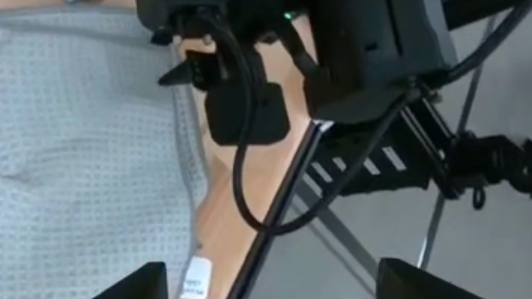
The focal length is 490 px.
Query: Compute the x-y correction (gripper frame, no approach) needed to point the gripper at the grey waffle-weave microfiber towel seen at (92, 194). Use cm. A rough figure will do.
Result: 11 cm left, 6 cm down
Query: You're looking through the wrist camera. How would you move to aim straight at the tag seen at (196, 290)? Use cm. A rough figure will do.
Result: 4 cm left, 15 cm down
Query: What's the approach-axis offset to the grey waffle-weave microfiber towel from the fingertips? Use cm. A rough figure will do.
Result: approximately 24 cm
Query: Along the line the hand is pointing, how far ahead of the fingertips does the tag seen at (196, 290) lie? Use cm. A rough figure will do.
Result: approximately 26 cm
